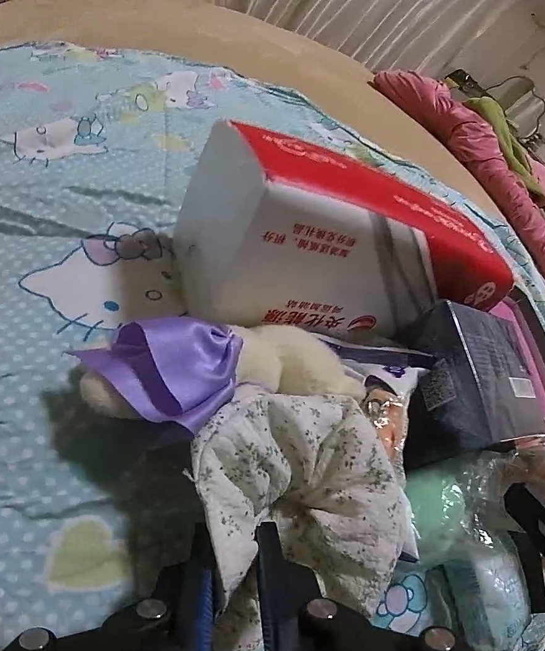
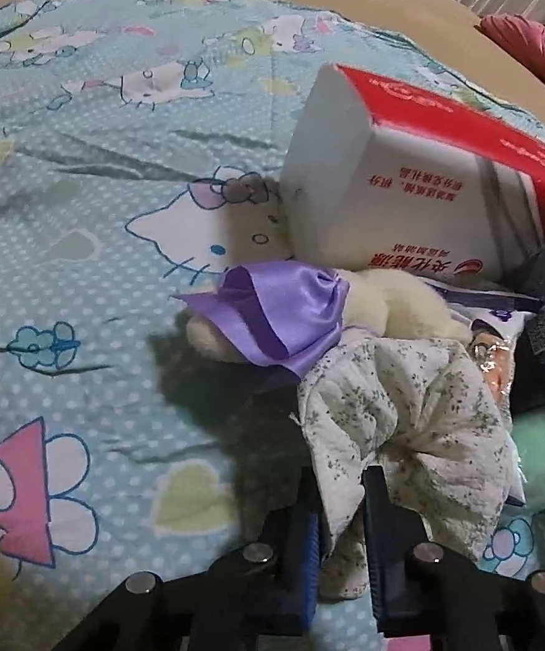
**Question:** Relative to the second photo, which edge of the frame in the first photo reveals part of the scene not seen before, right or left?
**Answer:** Right

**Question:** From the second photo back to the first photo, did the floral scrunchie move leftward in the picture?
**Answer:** Yes

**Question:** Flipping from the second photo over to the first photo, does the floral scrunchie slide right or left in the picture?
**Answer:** Left

